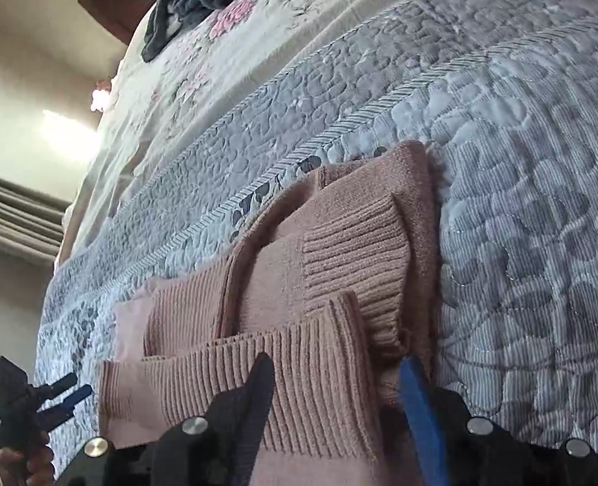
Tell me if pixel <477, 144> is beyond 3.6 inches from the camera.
yes

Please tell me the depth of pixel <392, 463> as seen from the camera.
The depth is 5 inches.

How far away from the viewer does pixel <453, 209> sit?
That's 7 inches.

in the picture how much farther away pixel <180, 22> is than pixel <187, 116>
by 12 inches

